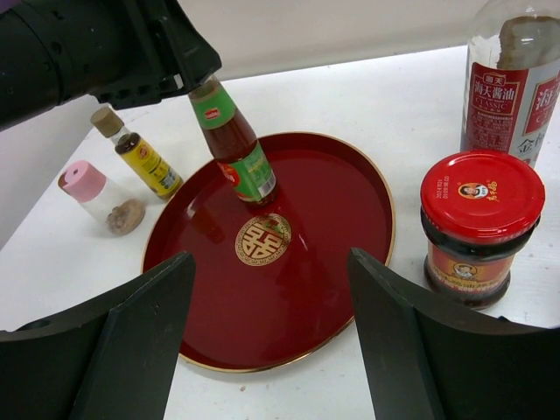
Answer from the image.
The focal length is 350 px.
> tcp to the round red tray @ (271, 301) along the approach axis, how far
7.8 cm
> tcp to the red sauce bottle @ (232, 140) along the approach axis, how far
20.4 cm
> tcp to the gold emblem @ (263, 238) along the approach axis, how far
15.7 cm
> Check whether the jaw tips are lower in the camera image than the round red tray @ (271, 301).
No
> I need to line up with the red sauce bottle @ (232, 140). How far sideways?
Left 4.4 cm
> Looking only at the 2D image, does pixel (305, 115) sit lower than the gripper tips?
No
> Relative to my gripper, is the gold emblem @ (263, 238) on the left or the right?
Left
